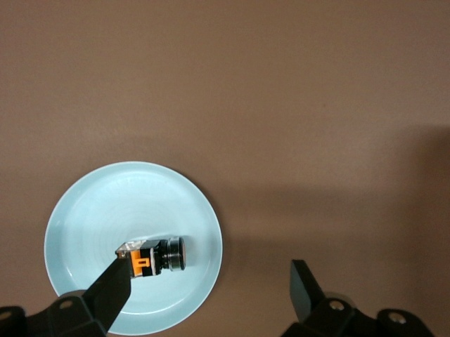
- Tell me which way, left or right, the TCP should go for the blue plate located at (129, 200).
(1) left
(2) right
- 1
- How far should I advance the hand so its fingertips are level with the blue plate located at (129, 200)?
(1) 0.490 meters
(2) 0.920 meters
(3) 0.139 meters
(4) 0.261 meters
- 3
